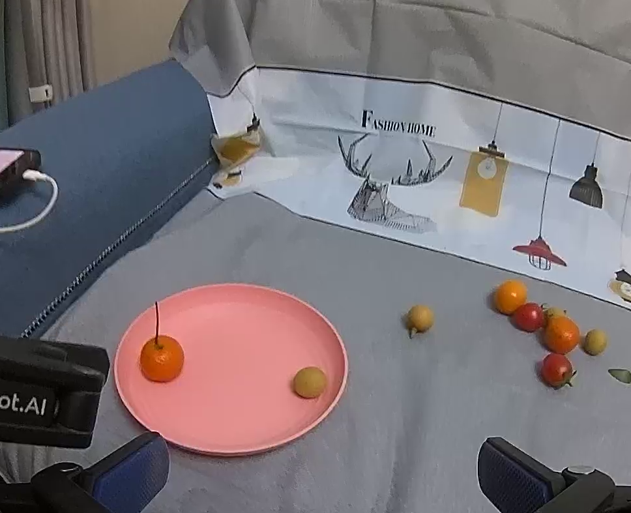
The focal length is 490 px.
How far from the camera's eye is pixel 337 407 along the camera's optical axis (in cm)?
39.8

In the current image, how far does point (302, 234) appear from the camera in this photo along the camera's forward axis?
0.626m

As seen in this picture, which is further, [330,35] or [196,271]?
[330,35]

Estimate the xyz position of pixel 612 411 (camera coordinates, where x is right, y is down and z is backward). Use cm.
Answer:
(29.9, 14.6, -40.5)

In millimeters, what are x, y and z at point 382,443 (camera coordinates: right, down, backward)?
(54, 148, -367)

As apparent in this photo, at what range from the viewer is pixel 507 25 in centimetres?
64.1

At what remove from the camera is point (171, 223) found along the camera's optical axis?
61.4 cm

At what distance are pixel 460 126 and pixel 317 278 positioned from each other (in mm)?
350

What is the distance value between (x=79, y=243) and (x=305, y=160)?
1.377ft

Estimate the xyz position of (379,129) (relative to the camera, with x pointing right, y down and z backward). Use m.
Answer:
(0.099, -0.202, -0.750)

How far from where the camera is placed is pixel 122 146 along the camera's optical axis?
522mm

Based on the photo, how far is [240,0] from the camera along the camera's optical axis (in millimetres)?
715

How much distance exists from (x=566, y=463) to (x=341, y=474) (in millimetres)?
198

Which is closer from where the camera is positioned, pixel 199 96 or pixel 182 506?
pixel 182 506

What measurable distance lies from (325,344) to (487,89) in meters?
0.483

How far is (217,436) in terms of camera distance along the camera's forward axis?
355 mm

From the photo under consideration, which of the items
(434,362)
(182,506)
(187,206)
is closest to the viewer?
(182,506)

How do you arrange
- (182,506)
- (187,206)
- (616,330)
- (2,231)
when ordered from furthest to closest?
(187,206) > (616,330) > (2,231) > (182,506)

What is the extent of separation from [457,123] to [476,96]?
52 mm

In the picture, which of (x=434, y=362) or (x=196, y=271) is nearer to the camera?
(x=434, y=362)

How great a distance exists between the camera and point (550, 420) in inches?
15.57

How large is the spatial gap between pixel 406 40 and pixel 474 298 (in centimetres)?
41.1

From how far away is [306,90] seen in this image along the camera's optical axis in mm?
745
